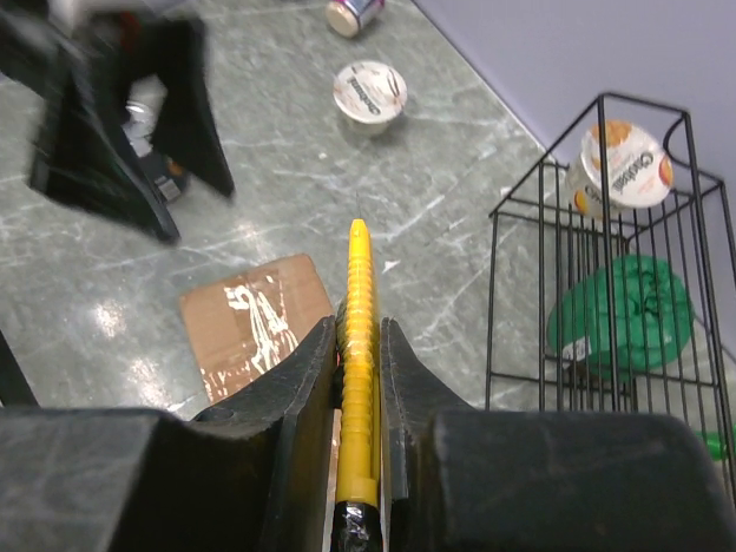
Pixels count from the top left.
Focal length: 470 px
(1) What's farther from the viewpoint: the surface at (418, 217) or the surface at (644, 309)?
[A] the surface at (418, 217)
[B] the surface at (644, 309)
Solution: A
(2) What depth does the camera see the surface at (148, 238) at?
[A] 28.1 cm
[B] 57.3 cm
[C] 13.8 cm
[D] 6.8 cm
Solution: B
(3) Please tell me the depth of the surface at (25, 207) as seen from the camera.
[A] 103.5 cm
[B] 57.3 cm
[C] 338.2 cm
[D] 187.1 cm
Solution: B
